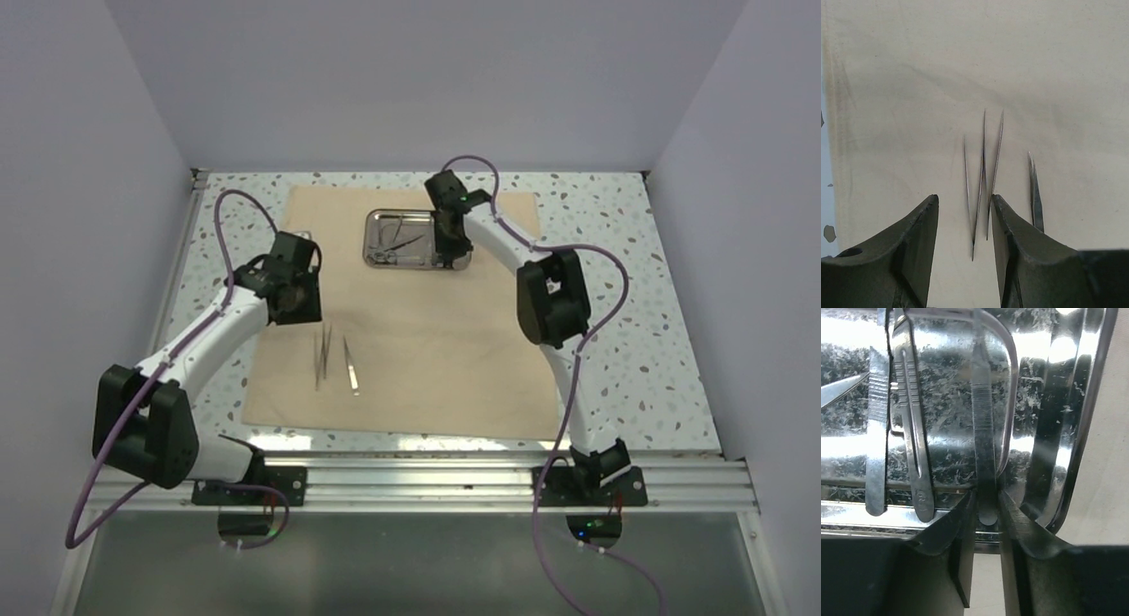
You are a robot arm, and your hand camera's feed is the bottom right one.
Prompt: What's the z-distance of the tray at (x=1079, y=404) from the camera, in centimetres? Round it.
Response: 13

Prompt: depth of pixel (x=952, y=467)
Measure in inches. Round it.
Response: 6

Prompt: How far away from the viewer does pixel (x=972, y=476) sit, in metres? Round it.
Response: 0.15

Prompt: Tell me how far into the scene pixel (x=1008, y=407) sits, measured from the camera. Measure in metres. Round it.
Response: 0.13

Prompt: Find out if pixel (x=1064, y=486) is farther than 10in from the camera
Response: nope

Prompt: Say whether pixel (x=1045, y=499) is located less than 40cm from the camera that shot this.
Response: yep

